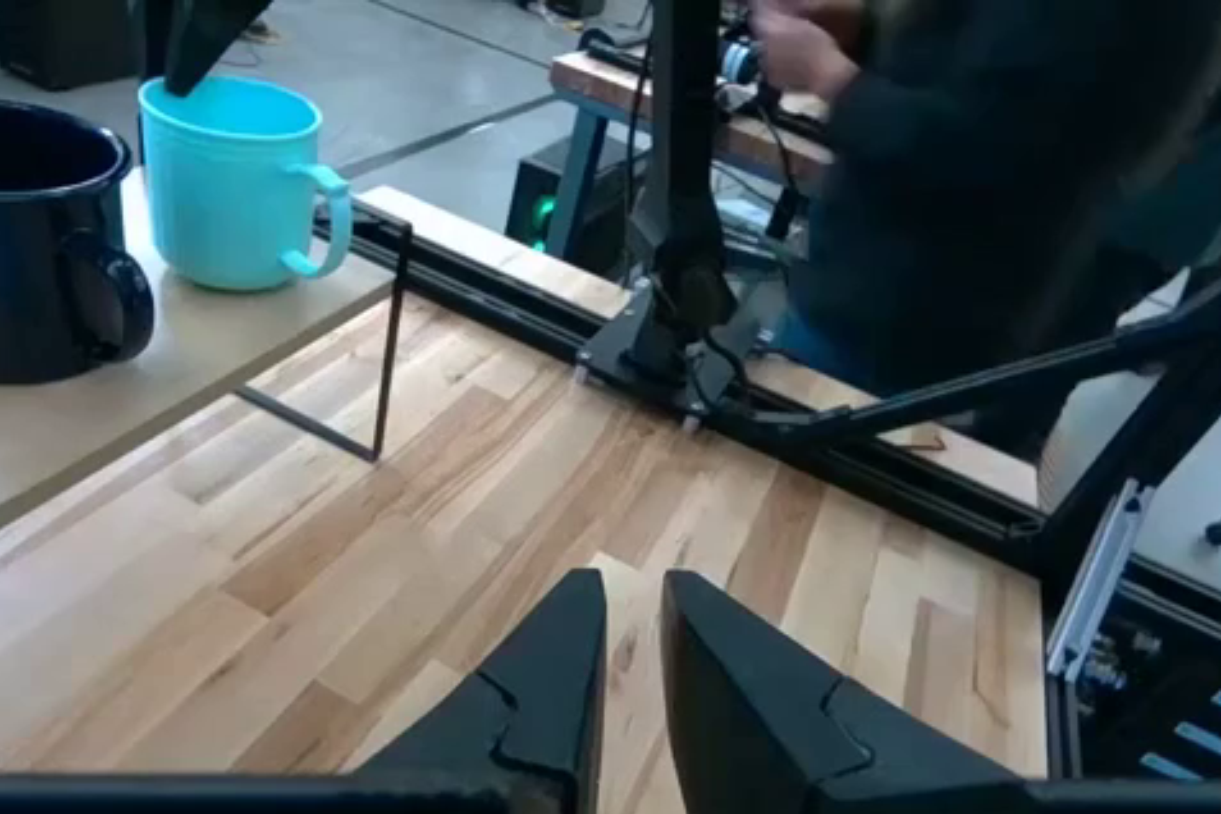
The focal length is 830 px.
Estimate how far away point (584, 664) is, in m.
0.077
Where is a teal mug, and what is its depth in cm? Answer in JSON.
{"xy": [247, 152], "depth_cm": 40.4}
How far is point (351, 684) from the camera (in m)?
0.460
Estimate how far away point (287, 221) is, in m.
0.442
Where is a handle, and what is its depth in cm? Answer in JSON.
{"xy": [316, 170], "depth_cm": 42.1}
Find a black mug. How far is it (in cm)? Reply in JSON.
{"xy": [8, 195], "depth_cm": 30.7}
